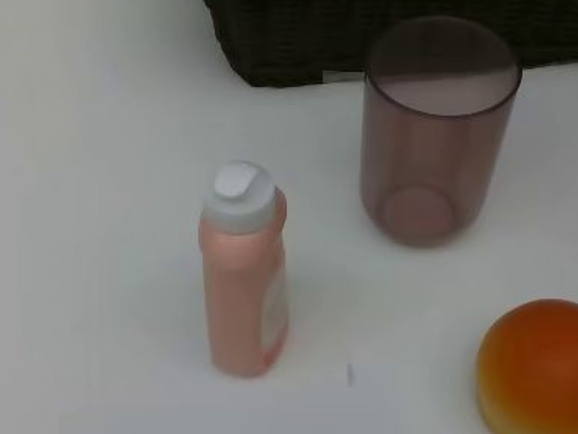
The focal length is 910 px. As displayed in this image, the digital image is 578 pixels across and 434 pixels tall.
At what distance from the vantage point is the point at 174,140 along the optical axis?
0.511 metres

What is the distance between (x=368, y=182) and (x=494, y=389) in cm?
12.5

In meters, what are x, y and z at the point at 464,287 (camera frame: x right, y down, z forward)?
(0.087, 0.035, 0.449)

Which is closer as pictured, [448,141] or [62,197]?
[448,141]

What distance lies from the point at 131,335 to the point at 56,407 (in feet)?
0.157

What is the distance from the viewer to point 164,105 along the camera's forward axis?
1.733 ft

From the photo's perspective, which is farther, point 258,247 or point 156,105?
point 156,105

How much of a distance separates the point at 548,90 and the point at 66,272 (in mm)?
295

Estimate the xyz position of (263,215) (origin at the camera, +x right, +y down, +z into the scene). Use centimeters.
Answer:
(-1.0, -0.1, 33.9)

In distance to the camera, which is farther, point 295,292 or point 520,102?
point 520,102

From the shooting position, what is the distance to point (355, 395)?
0.409 m

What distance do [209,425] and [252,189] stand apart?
4.85 inches

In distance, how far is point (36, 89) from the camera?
0.533 metres

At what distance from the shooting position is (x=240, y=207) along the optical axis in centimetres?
33.1

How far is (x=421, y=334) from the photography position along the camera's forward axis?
0.431 m

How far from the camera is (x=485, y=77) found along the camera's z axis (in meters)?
0.406

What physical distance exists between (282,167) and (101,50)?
14.2cm

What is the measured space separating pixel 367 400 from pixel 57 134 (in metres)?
0.232

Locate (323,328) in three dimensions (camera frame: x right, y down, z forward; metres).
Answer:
(0.017, 0.053, 0.433)

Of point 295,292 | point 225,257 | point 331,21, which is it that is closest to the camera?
point 225,257

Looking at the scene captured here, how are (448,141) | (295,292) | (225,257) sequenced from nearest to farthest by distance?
(225,257) < (448,141) < (295,292)

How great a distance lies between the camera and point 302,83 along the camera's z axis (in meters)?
0.541

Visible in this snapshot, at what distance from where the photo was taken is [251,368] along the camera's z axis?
0.409 meters
